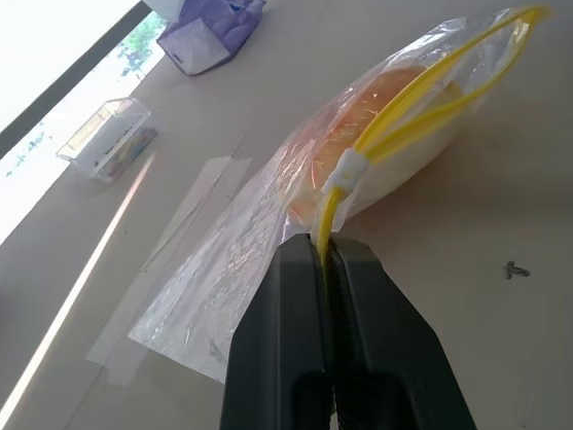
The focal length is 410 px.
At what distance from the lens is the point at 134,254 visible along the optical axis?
32.0 cm

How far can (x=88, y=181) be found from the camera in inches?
19.88

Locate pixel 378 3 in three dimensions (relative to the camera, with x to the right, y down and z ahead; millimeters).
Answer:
(81, -188, 360)

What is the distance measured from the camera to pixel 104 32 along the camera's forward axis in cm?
81.1

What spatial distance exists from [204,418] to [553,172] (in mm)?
181

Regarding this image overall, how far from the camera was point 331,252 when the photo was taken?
85 millimetres

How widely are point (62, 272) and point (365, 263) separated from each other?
1.248 feet

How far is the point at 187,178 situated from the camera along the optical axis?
1.168ft

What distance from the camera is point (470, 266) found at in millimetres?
157

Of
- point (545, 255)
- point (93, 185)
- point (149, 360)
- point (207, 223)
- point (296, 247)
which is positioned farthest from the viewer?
point (93, 185)

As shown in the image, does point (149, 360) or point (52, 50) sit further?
point (52, 50)

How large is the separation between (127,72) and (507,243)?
0.882m

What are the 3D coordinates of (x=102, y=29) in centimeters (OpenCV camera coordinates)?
(-37.2, -37.6, 80.8)

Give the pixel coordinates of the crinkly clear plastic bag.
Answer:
[219, 295]

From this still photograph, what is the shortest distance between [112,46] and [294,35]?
1.822 feet

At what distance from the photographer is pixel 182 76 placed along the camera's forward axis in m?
0.573

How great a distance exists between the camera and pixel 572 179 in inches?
6.16

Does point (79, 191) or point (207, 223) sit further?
point (79, 191)
